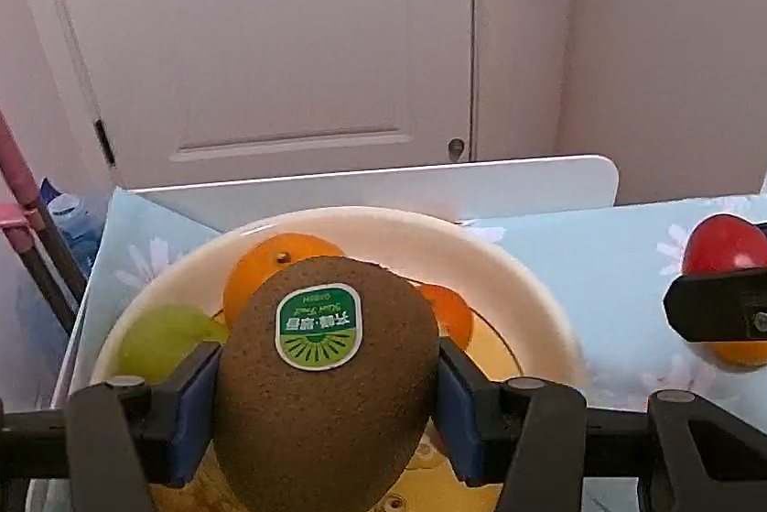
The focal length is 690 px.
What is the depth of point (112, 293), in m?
0.307
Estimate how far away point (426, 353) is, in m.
0.136
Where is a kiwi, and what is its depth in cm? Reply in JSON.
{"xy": [322, 416], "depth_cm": 12.5}
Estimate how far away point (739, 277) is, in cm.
14.2
